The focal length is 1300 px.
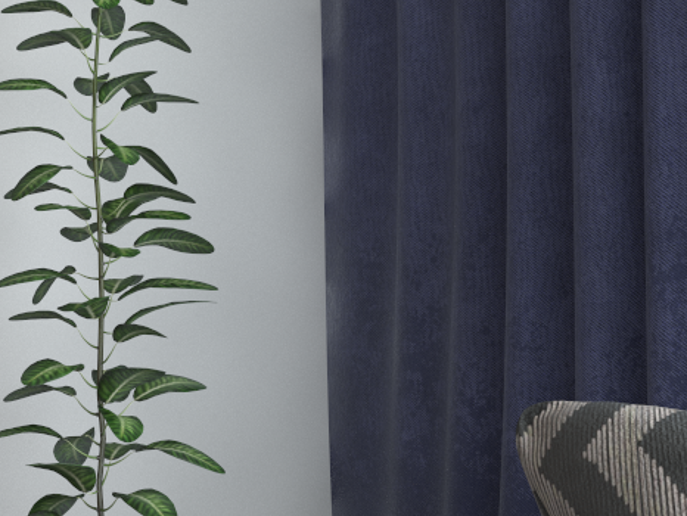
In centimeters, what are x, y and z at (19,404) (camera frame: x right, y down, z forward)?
(-66, 30, 270)

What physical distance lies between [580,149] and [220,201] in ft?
3.19

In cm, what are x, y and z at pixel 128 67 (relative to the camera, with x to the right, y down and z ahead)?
(-47, -42, 285)

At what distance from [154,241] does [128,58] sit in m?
0.72

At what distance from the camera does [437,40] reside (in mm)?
2733

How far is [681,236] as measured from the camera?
213cm

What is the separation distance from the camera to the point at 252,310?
2.99m

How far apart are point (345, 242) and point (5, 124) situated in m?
0.80

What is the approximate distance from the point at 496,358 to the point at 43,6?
1098 millimetres

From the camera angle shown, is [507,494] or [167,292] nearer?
[507,494]

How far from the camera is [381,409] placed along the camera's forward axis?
116 inches

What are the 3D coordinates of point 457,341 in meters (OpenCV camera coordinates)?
(0.23, 0.17, 2.62)

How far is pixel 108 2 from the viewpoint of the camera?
2.13m

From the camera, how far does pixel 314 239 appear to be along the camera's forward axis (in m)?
3.08

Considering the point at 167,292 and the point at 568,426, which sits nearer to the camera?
the point at 568,426

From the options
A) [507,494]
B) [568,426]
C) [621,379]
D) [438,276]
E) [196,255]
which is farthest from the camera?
[196,255]

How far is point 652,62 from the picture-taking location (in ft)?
7.02

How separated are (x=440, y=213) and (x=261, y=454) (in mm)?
711

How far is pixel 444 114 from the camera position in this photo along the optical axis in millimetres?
2721

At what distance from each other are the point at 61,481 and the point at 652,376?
1.27 meters

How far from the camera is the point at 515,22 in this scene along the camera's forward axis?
95.9 inches

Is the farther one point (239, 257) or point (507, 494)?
point (239, 257)

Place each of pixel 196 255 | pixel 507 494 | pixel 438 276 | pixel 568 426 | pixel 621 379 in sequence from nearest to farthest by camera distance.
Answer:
pixel 568 426 → pixel 621 379 → pixel 507 494 → pixel 438 276 → pixel 196 255
